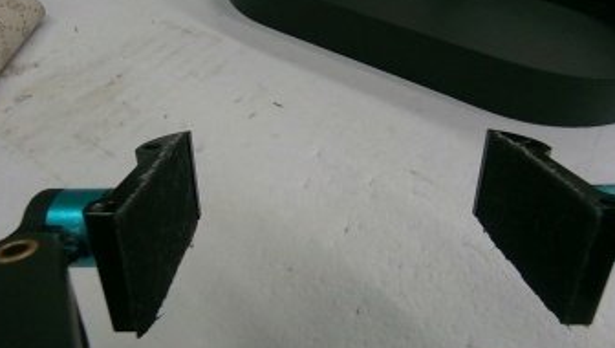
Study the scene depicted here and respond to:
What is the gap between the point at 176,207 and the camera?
94 millimetres

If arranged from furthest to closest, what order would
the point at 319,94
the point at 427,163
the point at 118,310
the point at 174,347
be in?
the point at 319,94, the point at 427,163, the point at 174,347, the point at 118,310

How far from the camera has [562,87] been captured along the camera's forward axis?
17.9 centimetres

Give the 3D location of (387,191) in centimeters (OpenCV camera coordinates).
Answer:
(3.4, 0.7, 17.0)

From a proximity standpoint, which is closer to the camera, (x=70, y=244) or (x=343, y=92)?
(x=70, y=244)

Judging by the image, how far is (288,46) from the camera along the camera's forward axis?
0.242 m

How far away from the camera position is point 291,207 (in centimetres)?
16.5

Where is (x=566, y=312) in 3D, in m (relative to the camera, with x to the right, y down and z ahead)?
(0.051, 0.027, 0.078)

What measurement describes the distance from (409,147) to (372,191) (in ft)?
0.107

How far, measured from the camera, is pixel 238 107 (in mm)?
207

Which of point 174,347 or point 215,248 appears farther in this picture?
point 215,248

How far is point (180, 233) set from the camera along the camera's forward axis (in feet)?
0.313

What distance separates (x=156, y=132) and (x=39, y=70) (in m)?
0.098

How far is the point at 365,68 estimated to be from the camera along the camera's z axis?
8.93 inches

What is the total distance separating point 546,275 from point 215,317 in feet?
0.330

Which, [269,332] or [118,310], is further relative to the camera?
[269,332]

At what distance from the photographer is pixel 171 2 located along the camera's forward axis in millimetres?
280

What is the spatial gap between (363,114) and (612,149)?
11.7 cm

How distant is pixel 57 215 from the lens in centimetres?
7.6

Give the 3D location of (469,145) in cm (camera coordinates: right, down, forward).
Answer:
(7.6, -1.3, 18.7)

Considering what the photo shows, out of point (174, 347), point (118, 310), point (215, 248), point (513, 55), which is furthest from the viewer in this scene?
point (513, 55)

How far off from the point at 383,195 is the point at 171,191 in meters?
0.101

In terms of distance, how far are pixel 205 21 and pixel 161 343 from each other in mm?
207
